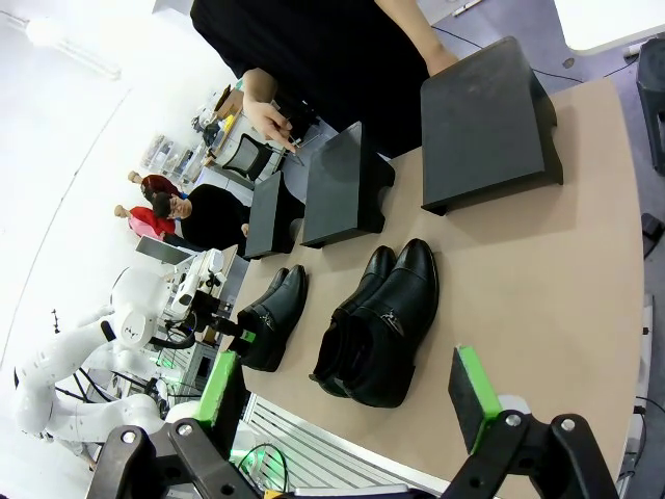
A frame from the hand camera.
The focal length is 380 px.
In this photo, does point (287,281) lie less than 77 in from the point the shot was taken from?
yes

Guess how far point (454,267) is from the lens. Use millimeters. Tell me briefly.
The distance between the lens and point (454,267) is 561 mm.

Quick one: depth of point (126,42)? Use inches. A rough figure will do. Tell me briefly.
Point (126,42) lies at roughly 161 in from the camera.

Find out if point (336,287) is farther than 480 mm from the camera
yes

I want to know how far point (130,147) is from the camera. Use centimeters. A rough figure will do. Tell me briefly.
The camera sees point (130,147) at a depth of 501 cm.

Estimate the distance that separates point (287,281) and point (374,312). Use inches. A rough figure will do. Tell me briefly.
The distance of point (287,281) from point (374,312) is about 17 in.

